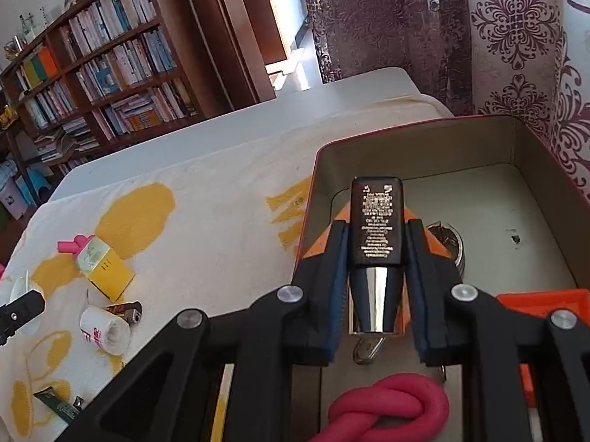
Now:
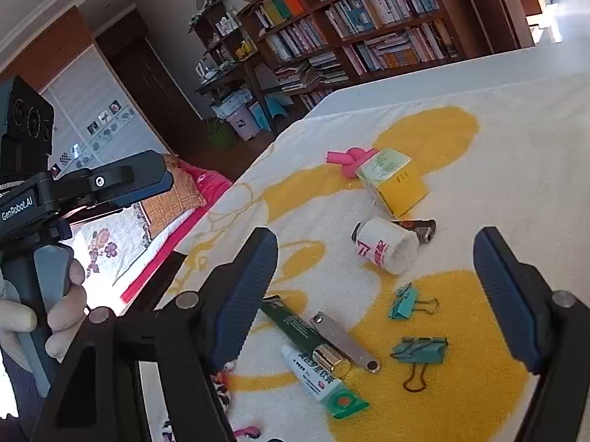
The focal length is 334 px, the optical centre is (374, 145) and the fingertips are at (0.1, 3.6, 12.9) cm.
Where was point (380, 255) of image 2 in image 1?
[98, 340]
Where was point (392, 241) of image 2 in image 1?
[103, 327]
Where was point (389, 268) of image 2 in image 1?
[111, 351]
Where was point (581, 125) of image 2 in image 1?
[260, 192]
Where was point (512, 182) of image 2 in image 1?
[197, 257]
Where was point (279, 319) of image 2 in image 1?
[54, 407]
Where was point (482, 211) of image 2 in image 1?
[175, 288]
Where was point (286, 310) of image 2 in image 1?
[58, 398]
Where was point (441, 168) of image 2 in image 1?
[144, 249]
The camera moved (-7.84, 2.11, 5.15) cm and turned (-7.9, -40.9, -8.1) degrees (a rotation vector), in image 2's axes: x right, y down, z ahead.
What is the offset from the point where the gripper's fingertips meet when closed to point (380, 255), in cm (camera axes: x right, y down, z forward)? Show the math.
Match in image 1: (98, 340)
Lens distortion: too large to triangulate
Estimated depth ≈ 24.5 cm
Right of the camera ≈ 0.5 cm
Down from the camera ≈ 8.4 cm
From the fingertips = (right, down, depth) − fingertips = (0.5, 8.4, 24.5) − (0.1, 3.6, 12.9) = (0.4, 4.8, 11.6) cm
Between the fingers? no
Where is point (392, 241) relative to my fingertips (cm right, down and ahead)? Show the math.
Match in image 1: (103, 327)
Lens distortion: too large to triangulate
Estimated depth ≈ 24.5 cm
Right of the camera ≈ 1.4 cm
Down from the camera ≈ 7.2 cm
From the fingertips = (right, down, depth) − fingertips = (1.4, 7.2, 24.5) − (0.1, 3.6, 12.9) = (1.3, 3.6, 11.6) cm
Between the fingers? no
